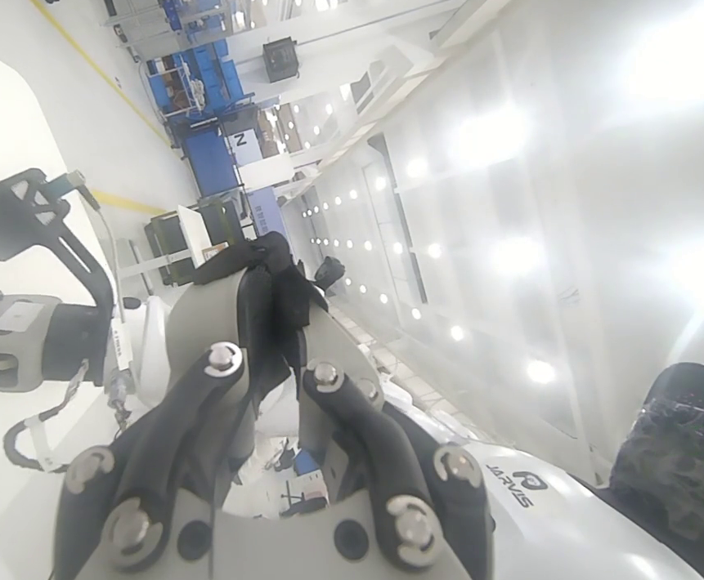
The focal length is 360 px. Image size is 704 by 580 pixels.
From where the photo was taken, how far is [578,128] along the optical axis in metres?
2.955

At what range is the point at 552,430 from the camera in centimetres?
491.5

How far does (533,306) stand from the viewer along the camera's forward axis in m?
4.302

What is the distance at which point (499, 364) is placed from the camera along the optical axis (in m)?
5.381

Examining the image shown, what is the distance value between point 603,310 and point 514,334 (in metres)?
1.503

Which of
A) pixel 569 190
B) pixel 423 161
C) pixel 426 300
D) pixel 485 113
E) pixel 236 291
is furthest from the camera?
pixel 426 300

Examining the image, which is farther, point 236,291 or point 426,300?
point 426,300

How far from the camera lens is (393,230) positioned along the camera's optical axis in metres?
6.441

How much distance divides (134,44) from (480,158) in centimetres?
453.5

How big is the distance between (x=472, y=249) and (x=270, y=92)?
136.22 inches

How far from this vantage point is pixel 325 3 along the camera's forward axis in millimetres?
5227

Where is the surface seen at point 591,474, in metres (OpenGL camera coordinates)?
(2.393, -1.912, -4.435)

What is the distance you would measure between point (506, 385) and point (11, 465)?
5.716 meters

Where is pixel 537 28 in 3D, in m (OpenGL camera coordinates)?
(1.360, 2.019, -3.080)

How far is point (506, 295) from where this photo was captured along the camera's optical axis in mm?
4667

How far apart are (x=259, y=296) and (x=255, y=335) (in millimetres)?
14

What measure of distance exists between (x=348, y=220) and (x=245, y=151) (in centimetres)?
237.2

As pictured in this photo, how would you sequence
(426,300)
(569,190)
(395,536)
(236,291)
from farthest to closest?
(426,300)
(569,190)
(236,291)
(395,536)

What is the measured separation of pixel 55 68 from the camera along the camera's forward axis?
2.095 m

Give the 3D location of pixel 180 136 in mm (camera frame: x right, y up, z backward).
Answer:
(-2743, 2445, -5262)

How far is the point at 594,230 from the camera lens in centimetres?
317.7

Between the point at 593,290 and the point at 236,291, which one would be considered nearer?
the point at 236,291

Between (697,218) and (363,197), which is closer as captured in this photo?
(697,218)
